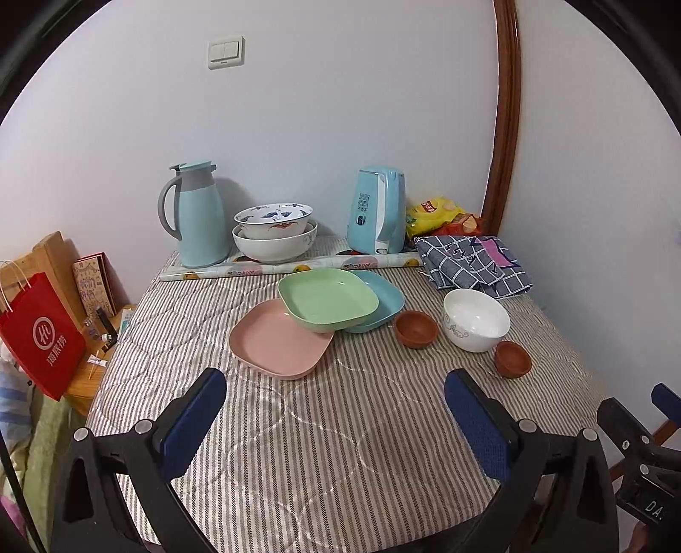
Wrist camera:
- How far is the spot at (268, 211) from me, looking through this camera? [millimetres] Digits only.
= 634
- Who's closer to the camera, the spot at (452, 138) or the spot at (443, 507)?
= spot at (443, 507)
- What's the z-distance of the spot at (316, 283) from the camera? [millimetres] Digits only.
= 454
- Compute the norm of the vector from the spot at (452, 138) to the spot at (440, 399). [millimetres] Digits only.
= 702
